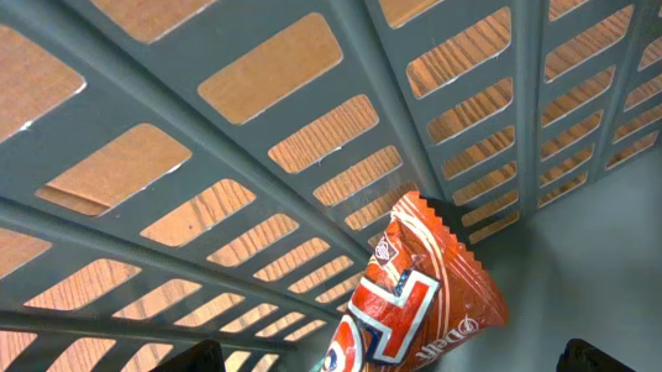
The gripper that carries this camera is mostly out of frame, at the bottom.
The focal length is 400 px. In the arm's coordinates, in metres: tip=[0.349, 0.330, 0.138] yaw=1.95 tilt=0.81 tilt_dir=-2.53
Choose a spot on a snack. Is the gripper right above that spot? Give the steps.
Snack: pixel (426, 300)
Where the gripper would land: (415, 360)
Offset right in the picture ≈ 0.005 m
Offset up in the picture ≈ 0.018 m
Picture right, in the arm's axes = (cos(yaw), sin(yaw)) = (cos(1.95), sin(1.95)) = (-0.370, 0.929)
Picture up, in the arm's axes = (-sin(yaw), cos(yaw)) = (-0.929, -0.370)
Move = offset right * picture right + offset up * picture up = 0.005 * (-0.370, 0.929) + 0.018 * (-0.929, -0.370) = (-0.019, -0.002) m
Target = tip + move = (0.349, 0.330) + (-0.019, -0.002) = (0.330, 0.328) m
Length of the move = sqrt((-0.019)^2 + (-0.002)^2) = 0.019 m
Lined up (within 0.02 m)? 0.019 < 0.02, so yes
